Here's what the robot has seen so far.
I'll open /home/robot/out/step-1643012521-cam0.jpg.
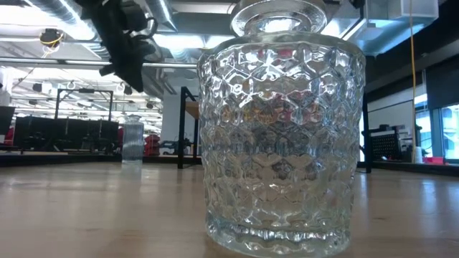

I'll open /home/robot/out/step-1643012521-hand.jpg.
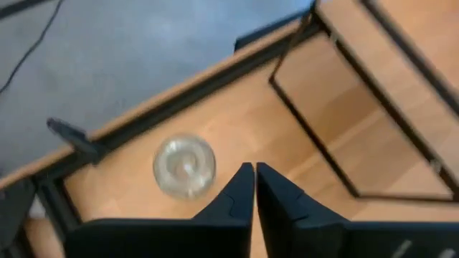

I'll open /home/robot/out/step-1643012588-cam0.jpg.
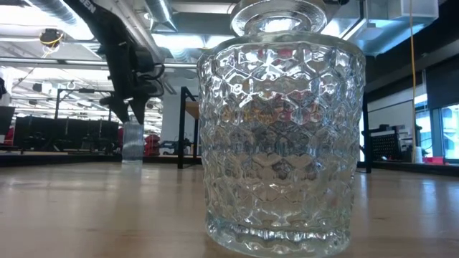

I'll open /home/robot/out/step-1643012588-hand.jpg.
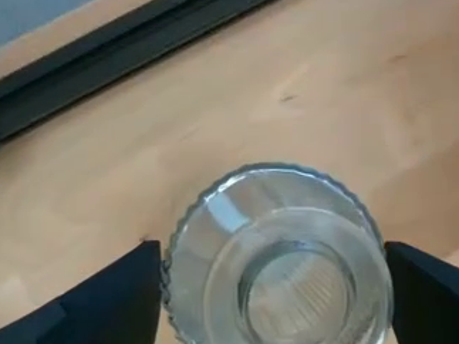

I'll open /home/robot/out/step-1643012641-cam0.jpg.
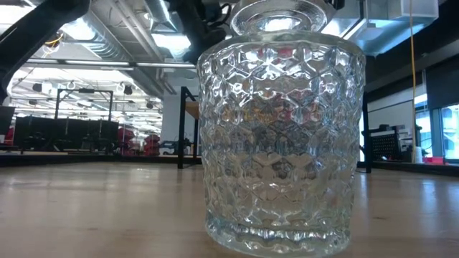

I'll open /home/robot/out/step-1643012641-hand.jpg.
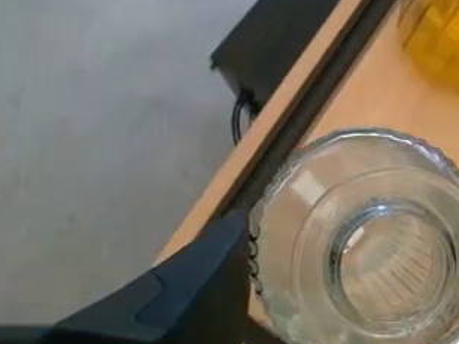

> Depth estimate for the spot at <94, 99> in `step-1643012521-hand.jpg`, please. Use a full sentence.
In camera coordinates, the spot at <94, 99> in `step-1643012521-hand.jpg` has a depth of 1118 millimeters.
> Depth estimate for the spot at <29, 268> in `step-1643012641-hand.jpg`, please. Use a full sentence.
The spot at <29, 268> in `step-1643012641-hand.jpg` appears at a camera distance of 1267 millimeters.
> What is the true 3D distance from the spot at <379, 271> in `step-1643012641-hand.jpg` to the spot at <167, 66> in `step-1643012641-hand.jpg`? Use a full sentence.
The estimated distance from the spot at <167, 66> in `step-1643012641-hand.jpg` to the spot at <379, 271> in `step-1643012641-hand.jpg` is 1234 millimeters.
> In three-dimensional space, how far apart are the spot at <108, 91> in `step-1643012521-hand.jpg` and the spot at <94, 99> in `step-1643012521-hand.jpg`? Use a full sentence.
Going straight from the spot at <108, 91> in `step-1643012521-hand.jpg` to the spot at <94, 99> in `step-1643012521-hand.jpg` covers 76 millimeters.
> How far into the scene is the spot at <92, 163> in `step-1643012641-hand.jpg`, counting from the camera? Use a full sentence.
The spot at <92, 163> in `step-1643012641-hand.jpg` sits 1275 millimeters from the camera.
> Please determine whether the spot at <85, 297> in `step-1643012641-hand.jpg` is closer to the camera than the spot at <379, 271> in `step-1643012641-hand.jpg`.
no
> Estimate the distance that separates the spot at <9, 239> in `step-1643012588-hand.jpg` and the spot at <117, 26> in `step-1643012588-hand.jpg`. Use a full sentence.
distance from the spot at <9, 239> in `step-1643012588-hand.jpg` to the spot at <117, 26> in `step-1643012588-hand.jpg` is roughly 102 millimeters
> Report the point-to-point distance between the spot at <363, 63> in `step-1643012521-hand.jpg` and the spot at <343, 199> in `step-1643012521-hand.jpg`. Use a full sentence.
Between the spot at <363, 63> in `step-1643012521-hand.jpg` and the spot at <343, 199> in `step-1643012521-hand.jpg`, the distance is 191 millimeters.
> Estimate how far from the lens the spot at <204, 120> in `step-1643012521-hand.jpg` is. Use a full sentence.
The camera's distance to the spot at <204, 120> in `step-1643012521-hand.jpg` comes out to 311 millimeters.
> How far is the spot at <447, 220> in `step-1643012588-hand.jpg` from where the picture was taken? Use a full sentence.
From the look of it, the spot at <447, 220> in `step-1643012588-hand.jpg` is 218 millimeters from the camera.
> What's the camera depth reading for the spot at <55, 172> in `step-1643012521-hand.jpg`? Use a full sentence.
The spot at <55, 172> in `step-1643012521-hand.jpg` sits 259 millimeters from the camera.
